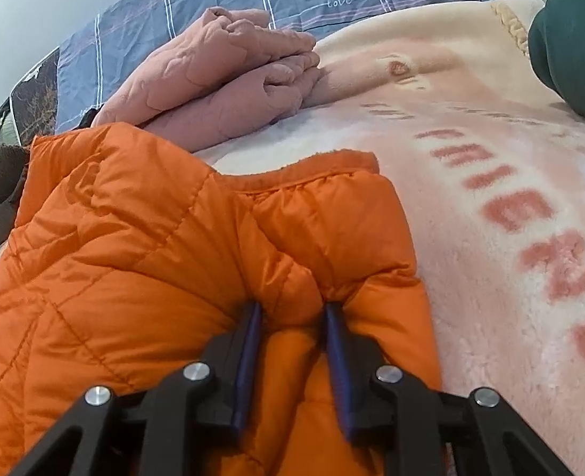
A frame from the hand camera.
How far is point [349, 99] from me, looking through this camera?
383 millimetres
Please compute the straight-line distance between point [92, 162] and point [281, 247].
109 millimetres
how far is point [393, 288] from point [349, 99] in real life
332 millimetres
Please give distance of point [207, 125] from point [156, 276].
197 millimetres
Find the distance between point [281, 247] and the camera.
125 millimetres
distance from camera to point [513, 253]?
108 millimetres
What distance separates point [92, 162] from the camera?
144 millimetres
